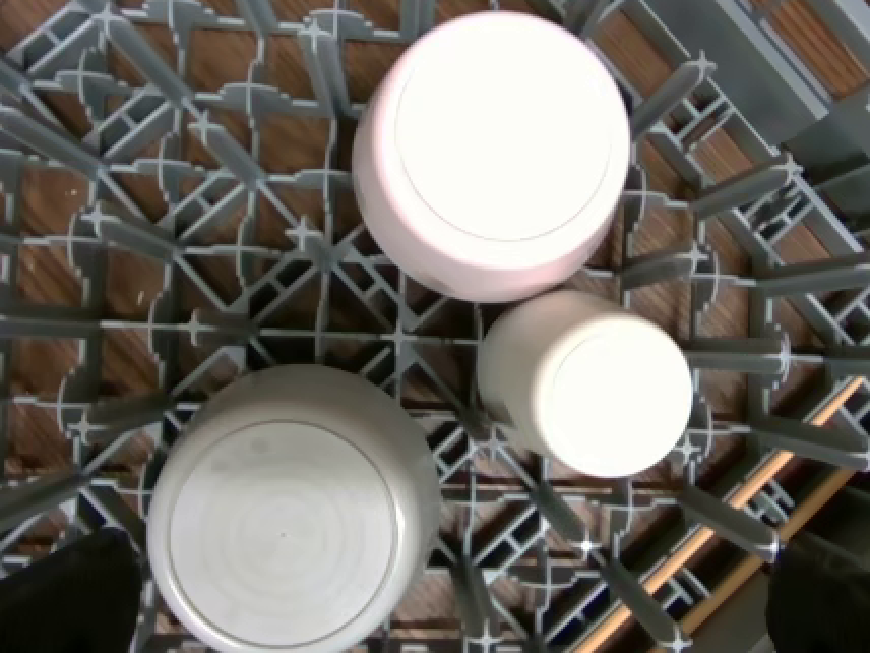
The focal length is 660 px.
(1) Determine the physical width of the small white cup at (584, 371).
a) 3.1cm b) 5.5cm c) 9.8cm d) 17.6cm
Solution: b
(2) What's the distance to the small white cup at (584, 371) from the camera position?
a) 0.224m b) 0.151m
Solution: a
